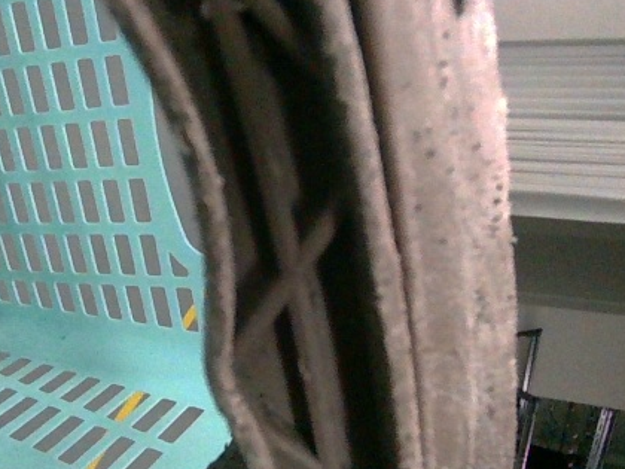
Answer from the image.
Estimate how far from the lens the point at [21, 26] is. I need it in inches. That's 10.5 in.
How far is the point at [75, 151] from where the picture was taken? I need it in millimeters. Somewhere near 283 mm.
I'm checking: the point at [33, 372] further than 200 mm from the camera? Yes
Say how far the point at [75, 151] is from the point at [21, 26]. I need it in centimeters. Roughly 6.0 cm in a straight line.
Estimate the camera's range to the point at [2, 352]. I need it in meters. The point at [2, 352] sits about 0.315 m away.
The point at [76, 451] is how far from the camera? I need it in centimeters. 24.7 cm.
